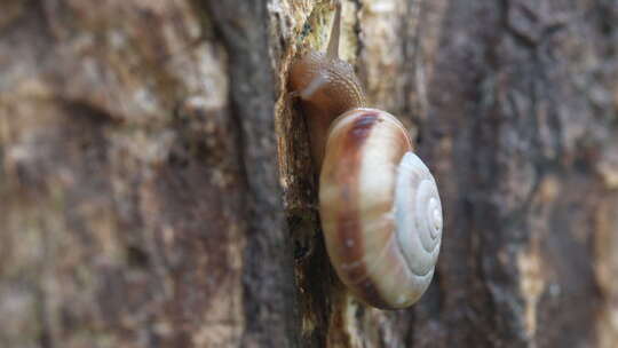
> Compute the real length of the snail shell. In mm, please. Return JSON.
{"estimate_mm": 19}
